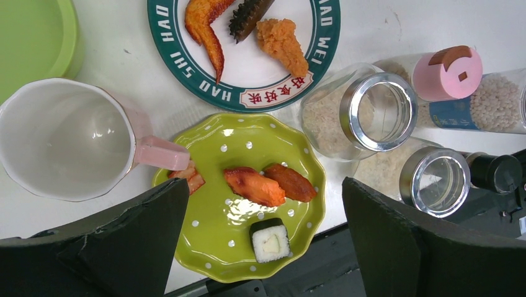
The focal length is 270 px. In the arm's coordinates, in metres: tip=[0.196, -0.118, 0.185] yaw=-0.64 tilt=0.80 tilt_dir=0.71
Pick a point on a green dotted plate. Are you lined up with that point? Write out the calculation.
Green dotted plate: pixel (234, 140)
Spot straight below the gripper: (234, 153)
Error right in the picture ≈ 0.001 m
Error up in the picture ≈ 0.015 m
Picture right, in the arm's axes = (cos(yaw), sin(yaw)) = (cos(-0.64), sin(-0.64)) = (0.802, -0.597)
Picture up, in the arm's axes = (-sin(yaw), cos(yaw)) = (0.597, 0.802)
Move = error right * picture right + error up * picture up = 0.001 * (0.802, -0.597) + 0.015 * (0.597, 0.802) = (0.010, 0.011) m
Goal = tip + move = (0.196, -0.118) + (0.010, 0.011) = (0.206, -0.107) m
Length of the move = sqrt(0.010^2 + 0.011^2) = 0.015 m
Lined up (within 0.02 m)? 0.015 < 0.02, so yes
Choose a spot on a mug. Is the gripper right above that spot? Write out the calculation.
Mug: pixel (77, 138)
Spot straight below the gripper: (234, 153)
Error right in the picture ≈ -0.150 m
Error up in the picture ≈ 0.019 m
Picture right, in the arm's axes = (cos(yaw), sin(yaw)) = (cos(-0.64), sin(-0.64)) = (0.802, -0.597)
Picture up, in the arm's axes = (-sin(yaw), cos(yaw)) = (0.597, 0.802)
Move = error right * picture right + error up * picture up = -0.150 * (0.802, -0.597) + 0.019 * (0.597, 0.802) = (-0.109, 0.105) m
Goal = tip + move = (0.196, -0.118) + (-0.109, 0.105) = (0.087, -0.013) m
Length of the move = sqrt((-0.109)^2 + 0.105^2) = 0.151 m
Lined up (within 0.02 m)? 0.151 >= 0.02, so no
